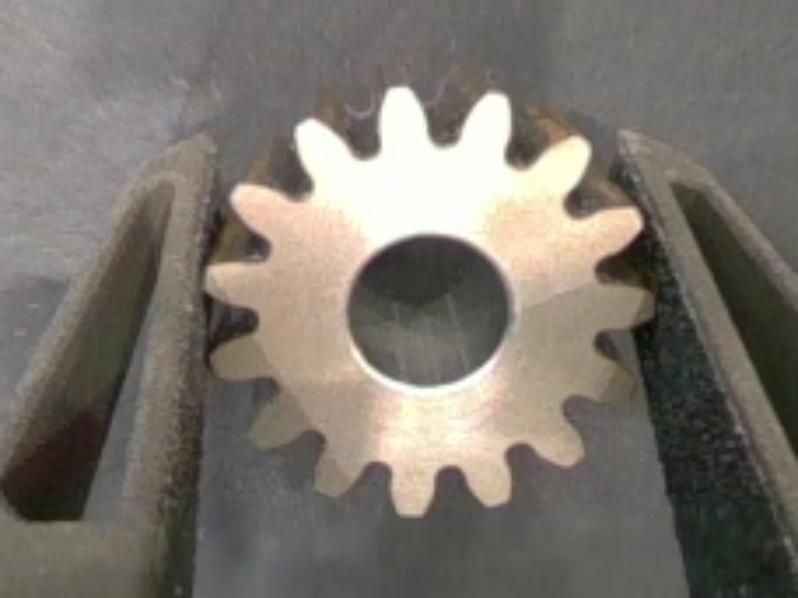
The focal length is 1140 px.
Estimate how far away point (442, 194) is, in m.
0.101
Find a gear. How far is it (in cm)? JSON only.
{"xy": [435, 305], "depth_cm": 12.2}
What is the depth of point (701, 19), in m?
0.145
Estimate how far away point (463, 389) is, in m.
0.106
